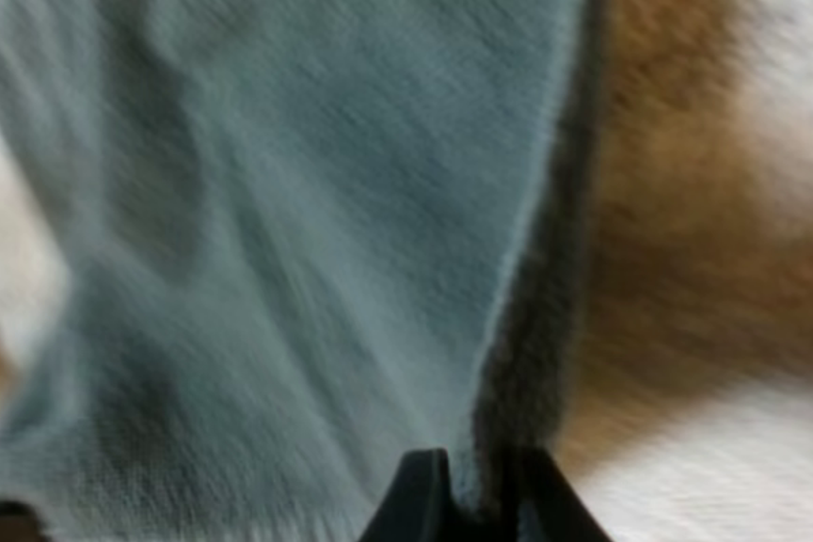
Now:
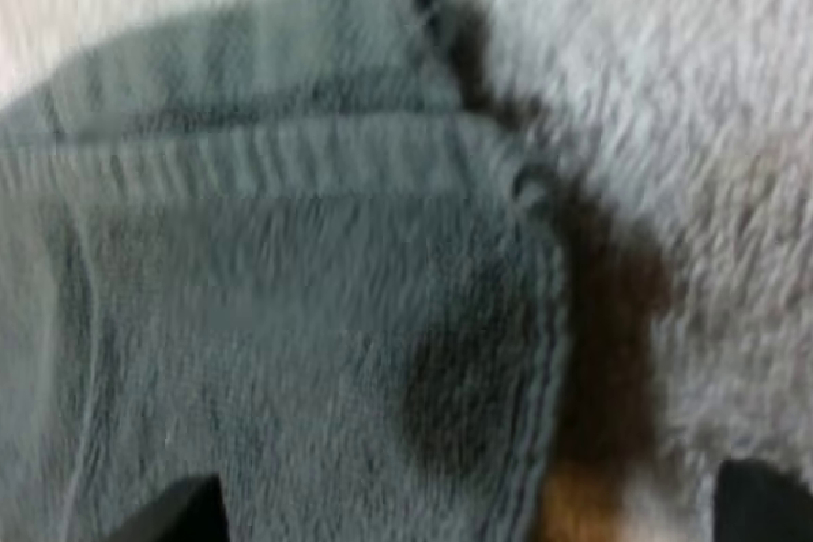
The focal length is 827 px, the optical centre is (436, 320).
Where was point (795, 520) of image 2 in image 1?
on the gripper
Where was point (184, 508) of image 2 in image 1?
on the gripper
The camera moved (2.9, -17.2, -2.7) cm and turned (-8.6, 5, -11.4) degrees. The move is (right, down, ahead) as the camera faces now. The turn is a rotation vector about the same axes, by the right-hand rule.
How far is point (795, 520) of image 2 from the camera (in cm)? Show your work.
In image 1: it moves with the camera, so can't triangulate
Estimated depth ~ 7.7 cm
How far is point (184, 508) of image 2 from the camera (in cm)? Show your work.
In image 1: it moves with the camera, so can't triangulate
Estimated depth ~ 8.2 cm
